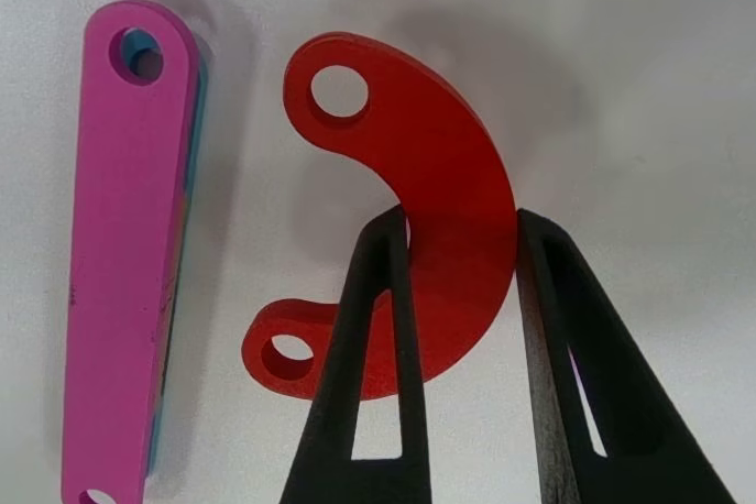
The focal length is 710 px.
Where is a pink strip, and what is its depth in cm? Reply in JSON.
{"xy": [134, 110], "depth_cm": 12.7}
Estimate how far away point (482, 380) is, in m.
0.160
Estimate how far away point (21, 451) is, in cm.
18.3
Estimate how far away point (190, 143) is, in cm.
13.8
